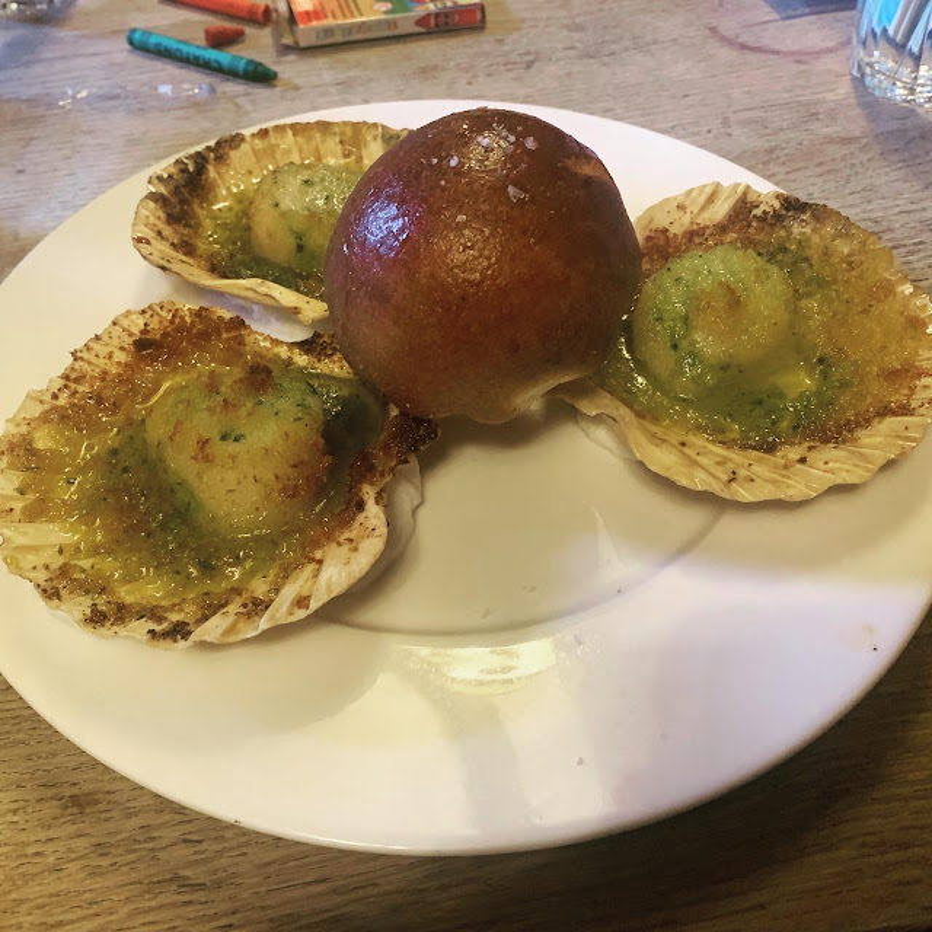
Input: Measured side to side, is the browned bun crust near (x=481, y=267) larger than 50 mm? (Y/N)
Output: Y.
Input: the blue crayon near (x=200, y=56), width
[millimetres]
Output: Approximately 8 mm.
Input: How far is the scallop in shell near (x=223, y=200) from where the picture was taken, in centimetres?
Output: About 44.4 cm from the camera.
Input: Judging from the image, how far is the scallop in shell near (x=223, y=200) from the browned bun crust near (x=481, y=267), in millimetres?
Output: 135 mm or so.
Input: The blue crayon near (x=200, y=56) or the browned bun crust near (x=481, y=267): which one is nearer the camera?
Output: The browned bun crust.
